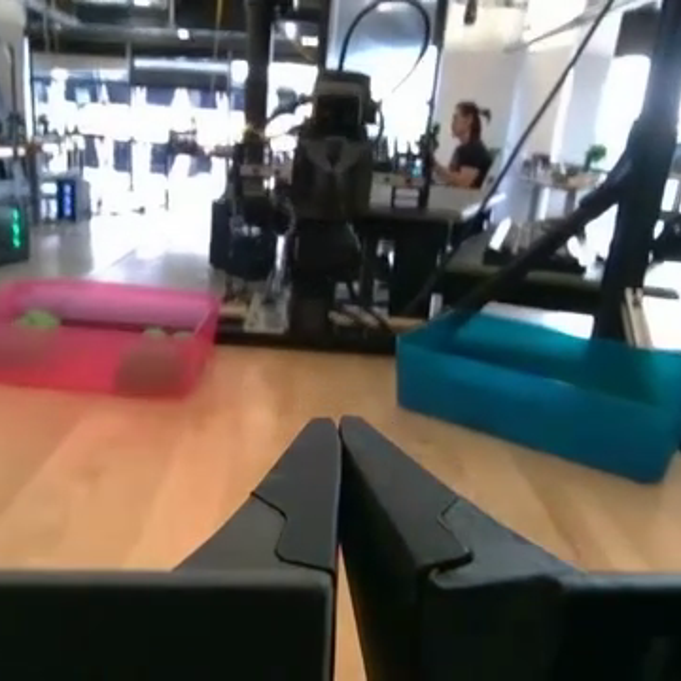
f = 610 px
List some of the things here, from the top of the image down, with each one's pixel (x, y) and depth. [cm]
1. black computer tower: [72, 197], 478.3 cm
2. green object: [33, 318], 69.5 cm

